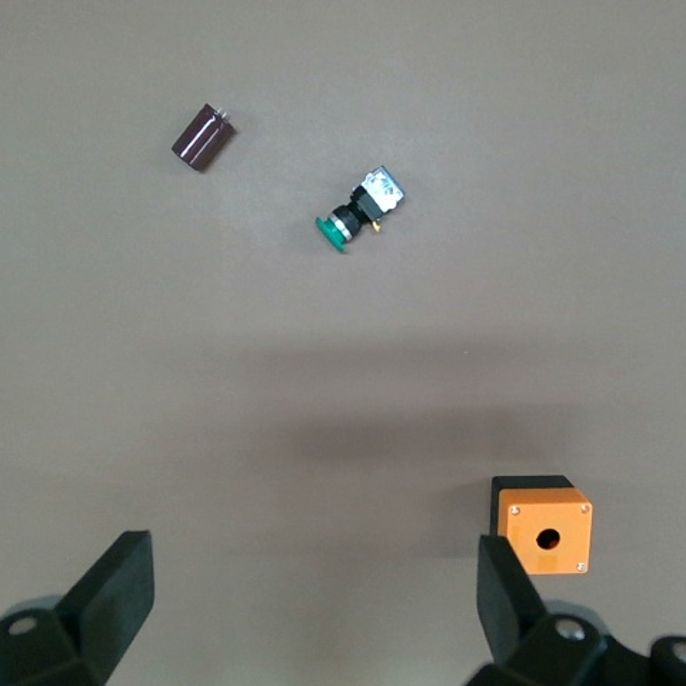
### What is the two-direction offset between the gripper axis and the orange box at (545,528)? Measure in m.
right 0.187 m, down 0.146 m

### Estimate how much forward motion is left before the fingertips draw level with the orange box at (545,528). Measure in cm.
32.4 cm

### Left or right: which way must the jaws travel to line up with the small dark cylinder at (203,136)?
left

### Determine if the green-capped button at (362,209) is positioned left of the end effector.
no

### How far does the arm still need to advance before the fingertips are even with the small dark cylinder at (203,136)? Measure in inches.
13.5 in

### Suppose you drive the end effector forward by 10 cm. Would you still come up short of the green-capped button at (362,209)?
yes

